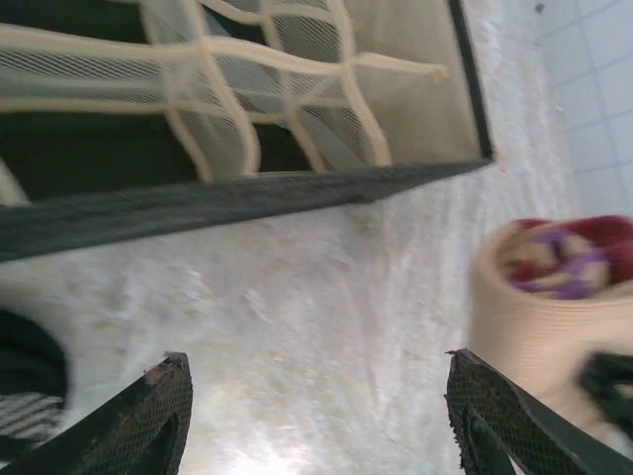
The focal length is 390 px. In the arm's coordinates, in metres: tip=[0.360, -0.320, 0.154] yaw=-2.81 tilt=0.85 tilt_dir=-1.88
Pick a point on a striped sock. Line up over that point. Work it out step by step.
Striped sock: pixel (25, 396)
Where the gripper would land: (173, 336)
Gap right in the picture ~ -0.065 m
Gap up in the picture ~ -0.022 m
Picture right, in the arm's axes = (cos(yaw), sin(yaw)) = (cos(-2.81), sin(-2.81)) = (-0.946, -0.326)
Picture up, in the arm's axes = (-sin(yaw), cos(yaw)) = (0.326, -0.946)
Move = gap right * picture right + gap up * picture up = -0.065 * (-0.946, -0.326) + (-0.022) * (0.326, -0.946) = (0.054, 0.042) m
Target = tip + move = (0.360, -0.320) + (0.054, 0.042) = (0.414, -0.278) m
Distance to move = sqrt(0.054**2 + 0.042**2) = 0.068 m
Lined up before moving (within 0.02 m)? 0.068 >= 0.02, so no
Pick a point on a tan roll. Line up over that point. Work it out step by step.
Tan roll: pixel (554, 297)
Where the gripper would land: (173, 336)
Gap right in the picture ~ 0.070 m
Gap up in the picture ~ 0.018 m
Picture right, in the arm's axes = (cos(yaw), sin(yaw)) = (cos(-2.81), sin(-2.81)) = (-0.946, -0.326)
Picture up, in the arm's axes = (-sin(yaw), cos(yaw)) = (0.326, -0.946)
Move = gap right * picture right + gap up * picture up = 0.070 * (-0.946, -0.326) + 0.018 * (0.326, -0.946) = (-0.060, -0.040) m
Target = tip + move = (0.360, -0.320) + (-0.060, -0.040) = (0.300, -0.360) m
Distance to move = sqrt((-0.060)**2 + (-0.040)**2) = 0.072 m
Lined up before moving (within 0.02 m)? 0.072 >= 0.02, so no
